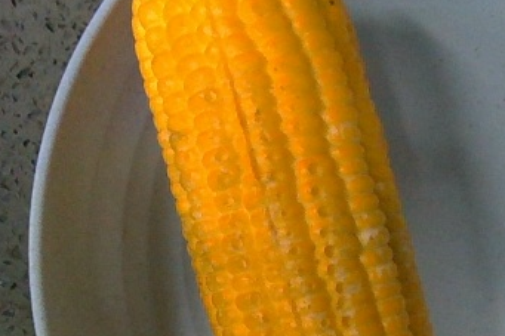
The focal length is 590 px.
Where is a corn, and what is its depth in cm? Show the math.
Pixel: (271, 139)
Opposite edges: (200, 292), (409, 238)
Span in the image = sqrt((409 - 200)^2 + (292 - 238)^2) = 216 px
Real span: about 4.7 cm
Distance from the camera = focal length * real span / span in the image = 590 * 4.7 / 216 = 12.8 cm
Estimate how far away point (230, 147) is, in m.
0.120
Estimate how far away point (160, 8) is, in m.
0.129
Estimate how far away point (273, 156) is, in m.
0.117
